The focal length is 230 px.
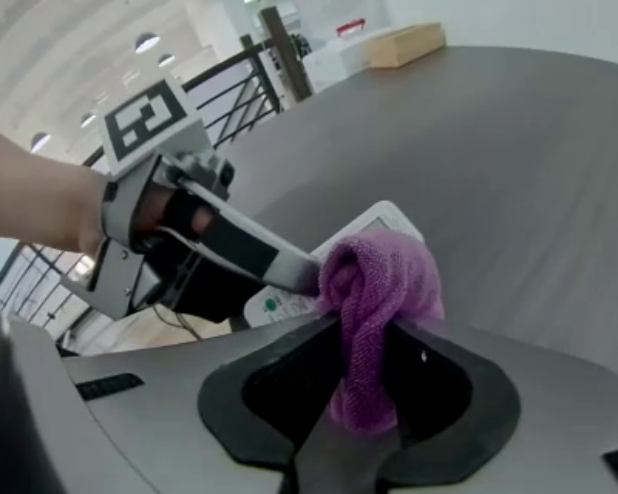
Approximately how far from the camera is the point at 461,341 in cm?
6.8

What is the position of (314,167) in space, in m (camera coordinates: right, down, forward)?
(0.005, -0.109, 0.311)

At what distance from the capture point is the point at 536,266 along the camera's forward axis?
112mm

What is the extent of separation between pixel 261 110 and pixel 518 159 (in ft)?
9.045

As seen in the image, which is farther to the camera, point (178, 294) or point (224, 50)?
point (224, 50)

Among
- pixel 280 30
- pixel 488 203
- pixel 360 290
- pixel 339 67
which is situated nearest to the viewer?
pixel 360 290

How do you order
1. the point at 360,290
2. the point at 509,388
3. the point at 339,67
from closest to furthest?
the point at 509,388 → the point at 360,290 → the point at 339,67

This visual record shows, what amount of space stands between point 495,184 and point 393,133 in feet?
0.552

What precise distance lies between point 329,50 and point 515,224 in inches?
30.71

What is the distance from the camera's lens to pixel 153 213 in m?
0.135

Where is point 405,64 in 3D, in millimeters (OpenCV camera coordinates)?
(243, -488, 463)

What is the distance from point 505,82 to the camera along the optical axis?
0.776 ft

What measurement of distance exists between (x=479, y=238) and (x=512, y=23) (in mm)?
655

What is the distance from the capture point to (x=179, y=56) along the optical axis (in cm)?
311.6

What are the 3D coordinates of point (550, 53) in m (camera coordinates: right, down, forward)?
(0.536, -0.423, 0.226)

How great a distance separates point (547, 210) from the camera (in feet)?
0.401

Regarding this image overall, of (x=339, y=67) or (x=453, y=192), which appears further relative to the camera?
(x=339, y=67)

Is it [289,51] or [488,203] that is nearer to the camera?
[488,203]

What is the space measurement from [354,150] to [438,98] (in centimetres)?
18.6

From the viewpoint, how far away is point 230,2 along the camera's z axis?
8.508 ft

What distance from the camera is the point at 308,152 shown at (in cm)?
35.0

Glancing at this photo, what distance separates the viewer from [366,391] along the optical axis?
98mm

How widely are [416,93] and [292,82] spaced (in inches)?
77.42
